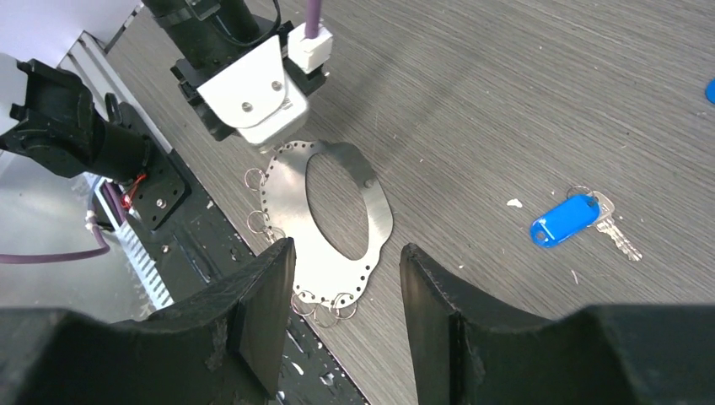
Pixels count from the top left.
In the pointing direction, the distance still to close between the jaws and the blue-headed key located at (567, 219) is 2.9in.
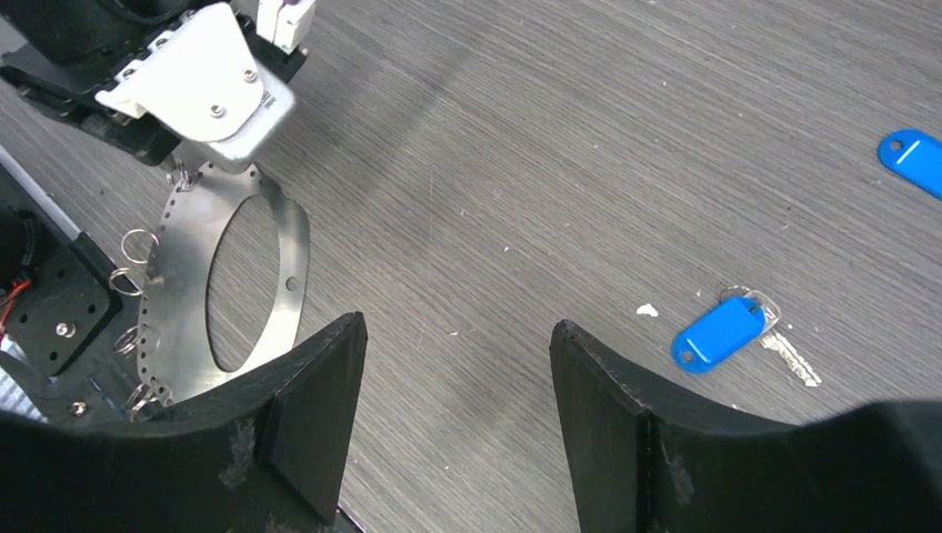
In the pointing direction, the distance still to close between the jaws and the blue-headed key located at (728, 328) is 1.9in.
